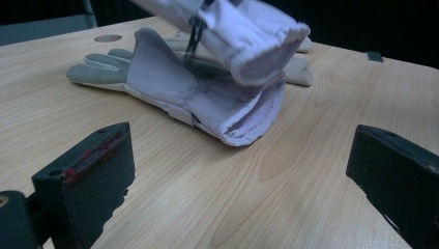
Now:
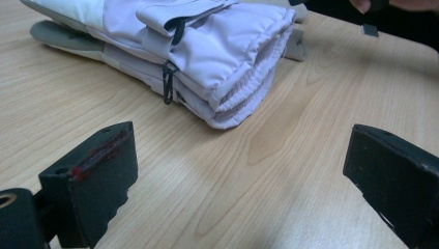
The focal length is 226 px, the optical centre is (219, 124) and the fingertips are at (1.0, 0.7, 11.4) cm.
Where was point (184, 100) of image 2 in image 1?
[199, 120]
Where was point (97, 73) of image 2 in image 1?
[121, 103]
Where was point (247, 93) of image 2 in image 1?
[259, 115]
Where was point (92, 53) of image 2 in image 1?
[117, 85]
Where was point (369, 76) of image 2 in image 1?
[376, 97]
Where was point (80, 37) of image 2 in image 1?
[107, 73]
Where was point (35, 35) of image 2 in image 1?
[70, 76]
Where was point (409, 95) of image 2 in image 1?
[419, 114]
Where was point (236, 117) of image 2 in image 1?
[248, 137]
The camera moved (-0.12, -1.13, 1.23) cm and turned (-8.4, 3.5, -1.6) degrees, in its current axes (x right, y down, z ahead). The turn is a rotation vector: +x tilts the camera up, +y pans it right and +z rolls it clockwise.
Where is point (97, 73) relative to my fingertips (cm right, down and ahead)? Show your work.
Match in image 1: (121, 103)
Lens distortion: small
With the camera's turn undone = (121, 103) rotated by (8.4, -3.5, 1.6) degrees = (102, 65)
Disparity in y = 65 - 73 = -8 px, too small to triangulate
Depth ≈ 21.5 cm
Right of the camera ≈ -11.7 cm
Down from the camera ≈ -5.0 cm
From the fingertips = (right, down, depth) - fingertips = (-11.7, -5.0, 21.5) - (1.0, 0.7, 11.4) = (-12.7, -5.7, 10.1) cm
Between the fingers? no
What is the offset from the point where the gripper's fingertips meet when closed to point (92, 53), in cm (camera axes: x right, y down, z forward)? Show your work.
Match in image 1: (117, 85)
Lens distortion: small
With the camera's turn undone = (117, 85) rotated by (8.4, -3.5, 1.6) degrees = (97, 45)
Disparity in y = 45 - 53 = -8 px, too small to triangulate
Depth ≈ 21.3 cm
Right of the camera ≈ -12.1 cm
Down from the camera ≈ -6.8 cm
From the fingertips = (right, down, depth) - fingertips = (-12.1, -6.8, 21.3) - (1.0, 0.7, 11.4) = (-13.1, -7.5, 9.9) cm
Between the fingers? no
